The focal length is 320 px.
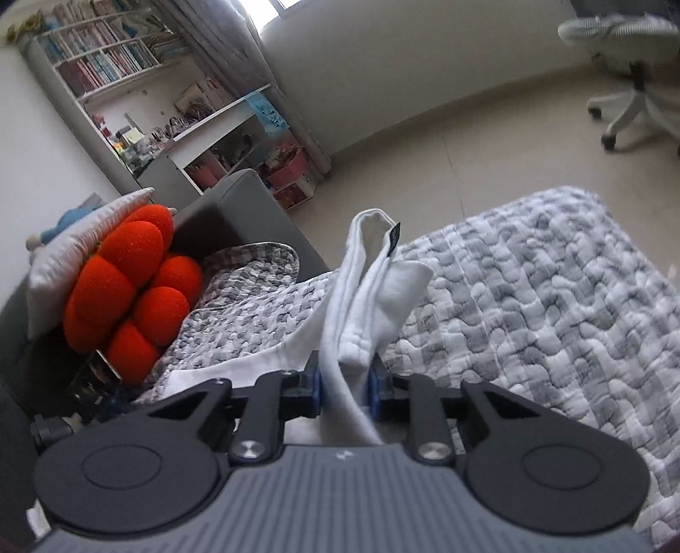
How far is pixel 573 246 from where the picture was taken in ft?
0.708

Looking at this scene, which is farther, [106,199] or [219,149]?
[219,149]

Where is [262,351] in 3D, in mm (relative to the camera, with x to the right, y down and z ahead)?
(-85, 73, 326)

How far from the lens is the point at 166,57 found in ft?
4.113

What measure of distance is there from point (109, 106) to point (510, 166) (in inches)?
74.52

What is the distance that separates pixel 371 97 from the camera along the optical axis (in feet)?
5.420

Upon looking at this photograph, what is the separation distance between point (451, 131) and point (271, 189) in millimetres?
1088

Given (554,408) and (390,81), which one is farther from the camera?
(390,81)

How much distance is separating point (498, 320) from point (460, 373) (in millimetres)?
51

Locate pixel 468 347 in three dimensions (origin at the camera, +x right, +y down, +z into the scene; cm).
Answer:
(9.3, 4.8, 21.8)

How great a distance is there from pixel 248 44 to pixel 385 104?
0.907 meters

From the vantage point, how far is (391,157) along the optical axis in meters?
1.635

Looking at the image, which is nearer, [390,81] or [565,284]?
[565,284]

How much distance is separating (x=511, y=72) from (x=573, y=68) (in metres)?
0.431

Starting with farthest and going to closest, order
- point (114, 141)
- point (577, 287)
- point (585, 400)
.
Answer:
point (114, 141)
point (577, 287)
point (585, 400)

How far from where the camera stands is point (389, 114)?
5.607 ft

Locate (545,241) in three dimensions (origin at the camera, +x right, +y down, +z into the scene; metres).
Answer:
(0.178, -0.036, 0.235)

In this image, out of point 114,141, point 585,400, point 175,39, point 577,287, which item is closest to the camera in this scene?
point 585,400

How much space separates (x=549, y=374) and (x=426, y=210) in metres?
1.047

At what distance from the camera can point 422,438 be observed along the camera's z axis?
0.198 feet

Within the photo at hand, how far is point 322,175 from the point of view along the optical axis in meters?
1.971

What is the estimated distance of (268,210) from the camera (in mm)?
710

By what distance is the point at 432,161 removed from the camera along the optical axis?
1.371m
